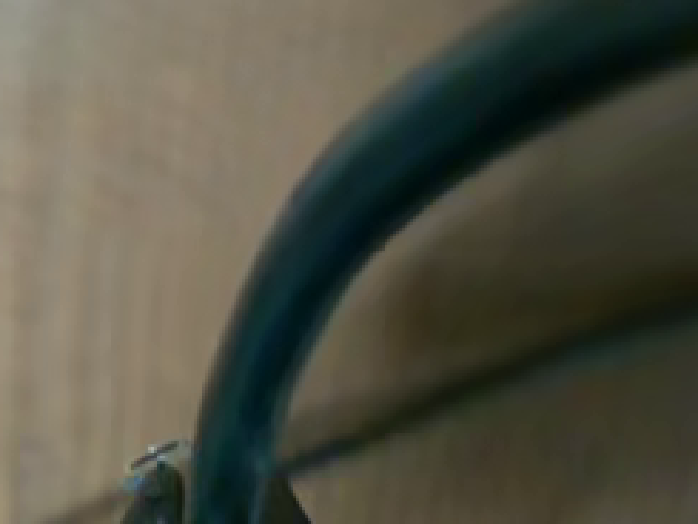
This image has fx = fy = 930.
range pixel [633, 414] to pixel [180, 439] (mm): 79
distance pixel [650, 220] to pixel [95, 72] (mm): 89
distant one of pixel [294, 9], pixel [650, 220]: pixel [650, 220]
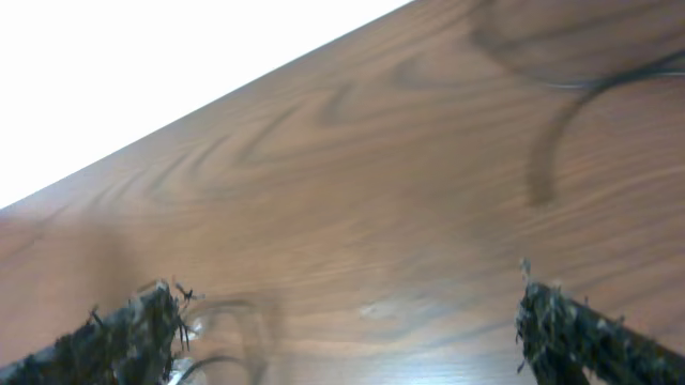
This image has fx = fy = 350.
range pixel [394, 139] to pixel [561, 121] (mm): 144
distance pixel [447, 236] to pixel [135, 160] (mm): 526
distant one of pixel [135, 160], pixel [561, 121]: pixel [135, 160]
